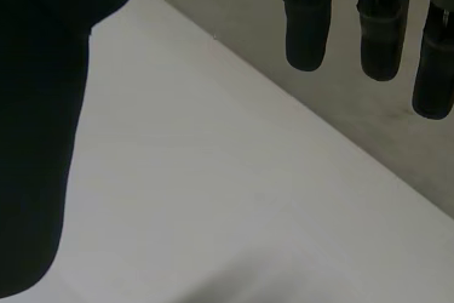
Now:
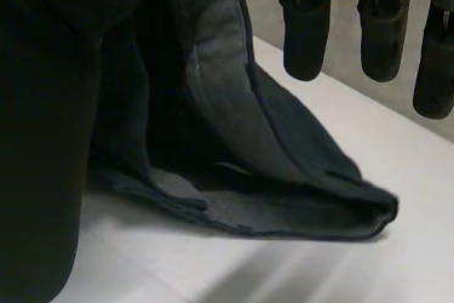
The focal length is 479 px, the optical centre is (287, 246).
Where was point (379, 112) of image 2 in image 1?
[325, 132]
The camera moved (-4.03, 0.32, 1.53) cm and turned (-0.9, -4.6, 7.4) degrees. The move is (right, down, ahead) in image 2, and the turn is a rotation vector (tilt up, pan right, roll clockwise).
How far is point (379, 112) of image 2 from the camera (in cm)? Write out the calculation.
Same point in image 1: (325, 132)
Lens distortion: small
With the camera's turn undone = (325, 132) rotated by (0.9, 4.6, -7.4) degrees = (348, 117)
Shift in x = 348 - 379 = -31 px
Pixels from centre = 348 - 287 = 61 px
Depth = (focal length · move right - pixels from centre · move ahead) / shift = (479 · (-4.03) - 61 · 1.53) / (-31) = (-1930.37 - 93.33) / (-31) = -2023.7 / (-31) = 65.3 cm
